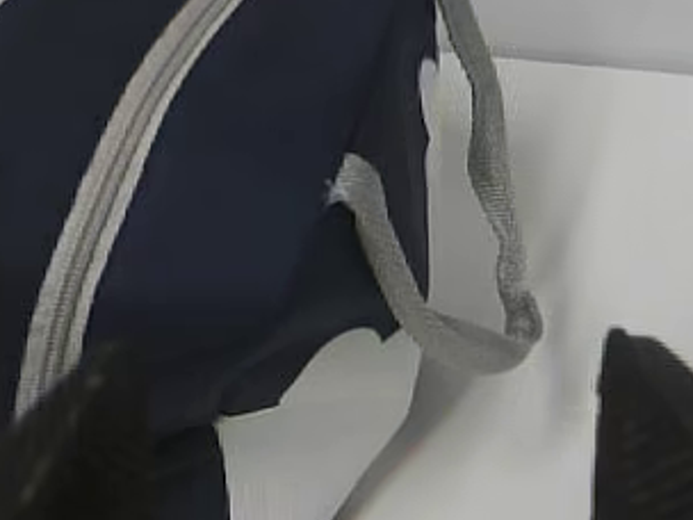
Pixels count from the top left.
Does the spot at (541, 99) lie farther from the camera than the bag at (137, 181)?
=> yes
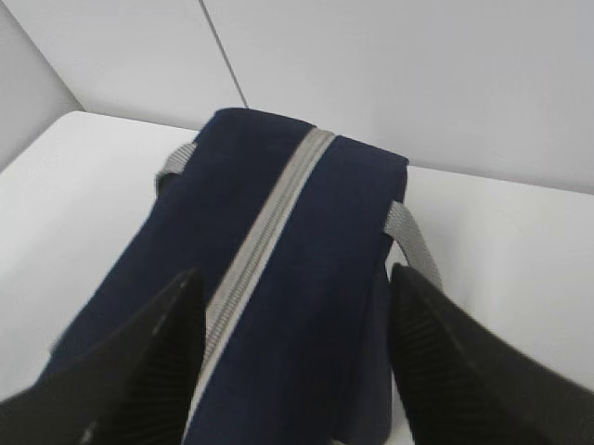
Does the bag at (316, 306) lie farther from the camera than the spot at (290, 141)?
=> no
